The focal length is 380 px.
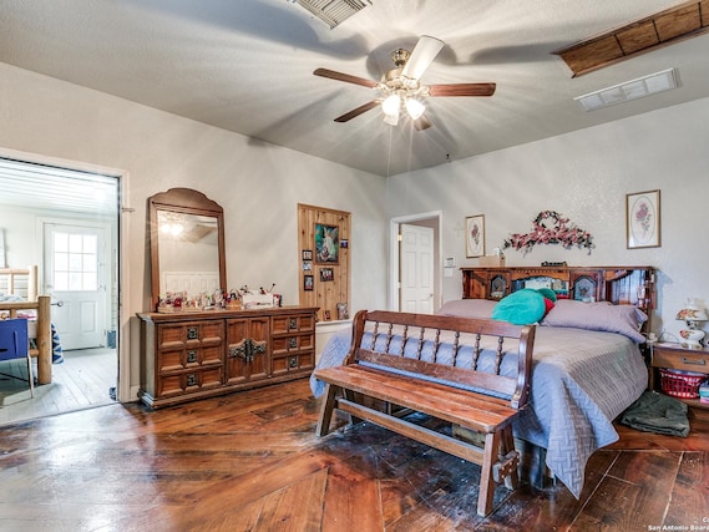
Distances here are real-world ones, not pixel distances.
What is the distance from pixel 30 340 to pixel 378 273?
13.8ft

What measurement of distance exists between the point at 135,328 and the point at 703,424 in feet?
15.2

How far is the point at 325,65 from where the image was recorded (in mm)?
2769

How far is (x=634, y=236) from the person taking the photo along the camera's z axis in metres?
3.57

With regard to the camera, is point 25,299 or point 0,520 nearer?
point 0,520

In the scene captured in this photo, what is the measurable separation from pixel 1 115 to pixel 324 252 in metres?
3.22

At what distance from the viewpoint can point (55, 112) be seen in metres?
3.00

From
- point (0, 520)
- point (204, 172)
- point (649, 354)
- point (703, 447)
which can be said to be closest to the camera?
point (0, 520)

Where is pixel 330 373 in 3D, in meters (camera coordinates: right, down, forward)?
(-0.16, 0.73, 2.58)

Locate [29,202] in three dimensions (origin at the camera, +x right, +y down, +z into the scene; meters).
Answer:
(-4.94, -0.97, 5.74)

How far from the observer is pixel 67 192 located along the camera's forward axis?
5118 mm

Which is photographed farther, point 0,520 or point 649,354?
point 649,354

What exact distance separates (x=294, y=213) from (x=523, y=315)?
279 centimetres

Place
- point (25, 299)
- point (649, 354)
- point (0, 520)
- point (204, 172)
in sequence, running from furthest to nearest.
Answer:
point (25, 299)
point (204, 172)
point (649, 354)
point (0, 520)

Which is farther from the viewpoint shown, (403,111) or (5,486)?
(403,111)

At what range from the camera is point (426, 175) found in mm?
5307

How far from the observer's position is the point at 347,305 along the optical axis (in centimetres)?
519

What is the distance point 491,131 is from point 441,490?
3.41 meters

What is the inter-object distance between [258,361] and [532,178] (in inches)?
142

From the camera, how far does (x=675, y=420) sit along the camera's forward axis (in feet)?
8.85

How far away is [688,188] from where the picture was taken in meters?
3.31

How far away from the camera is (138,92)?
10.5 feet

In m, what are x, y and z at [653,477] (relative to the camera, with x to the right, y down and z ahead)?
(1.64, 1.16, 2.05)
